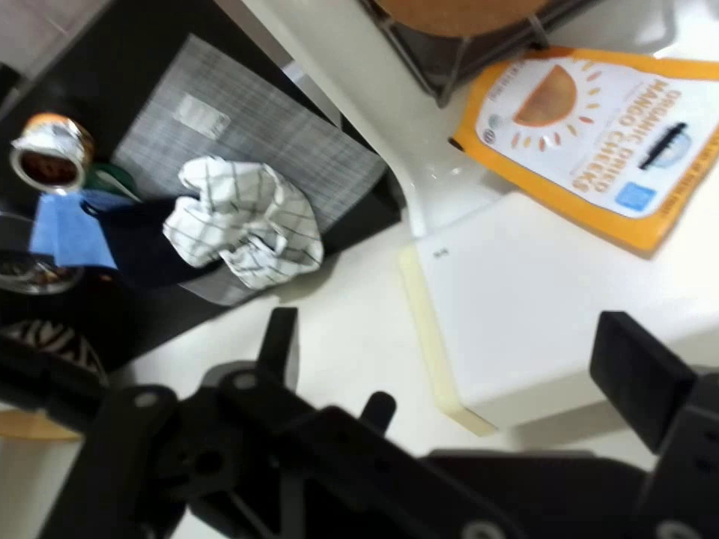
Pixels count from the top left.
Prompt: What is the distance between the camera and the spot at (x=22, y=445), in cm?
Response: 127.9cm

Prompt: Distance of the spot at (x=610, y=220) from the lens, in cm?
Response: 38.6cm

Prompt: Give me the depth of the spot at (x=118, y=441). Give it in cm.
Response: 9.4cm

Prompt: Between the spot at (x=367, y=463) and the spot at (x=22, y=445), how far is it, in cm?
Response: 149.1cm

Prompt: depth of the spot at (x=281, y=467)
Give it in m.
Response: 0.096m

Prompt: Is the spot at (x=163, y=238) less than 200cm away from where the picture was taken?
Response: Yes

